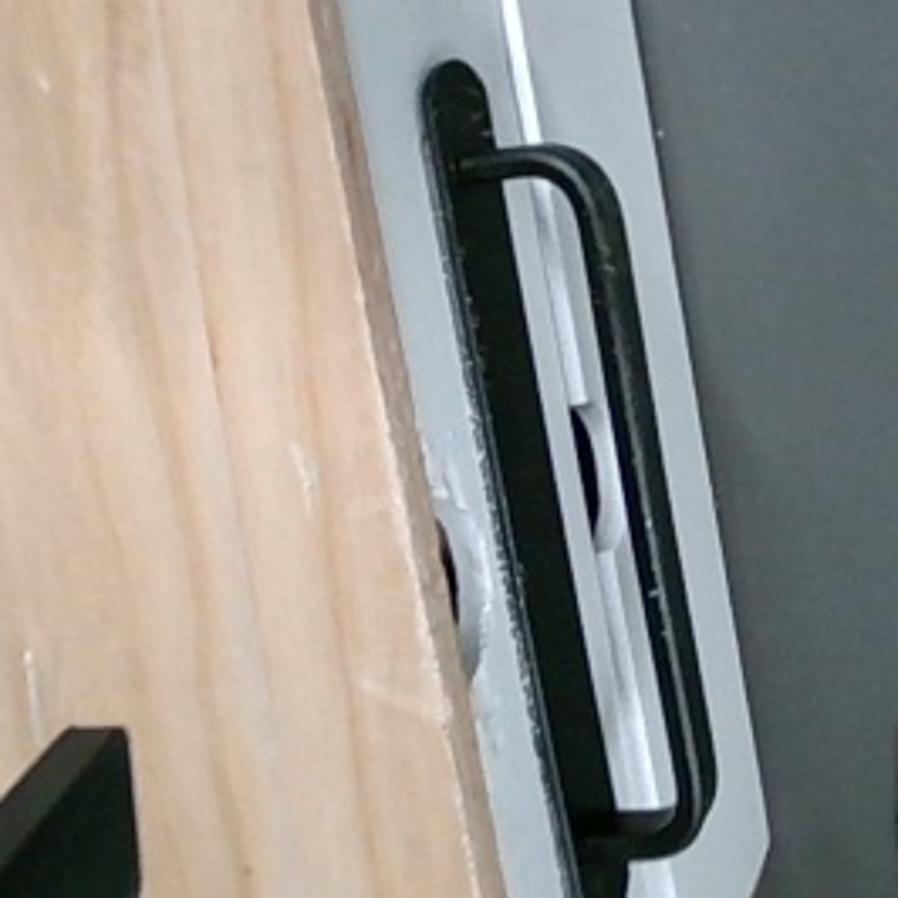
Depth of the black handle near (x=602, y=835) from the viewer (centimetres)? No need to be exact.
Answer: Close to 30 cm.
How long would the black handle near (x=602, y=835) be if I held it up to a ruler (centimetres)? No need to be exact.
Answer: Maybe 17 cm.
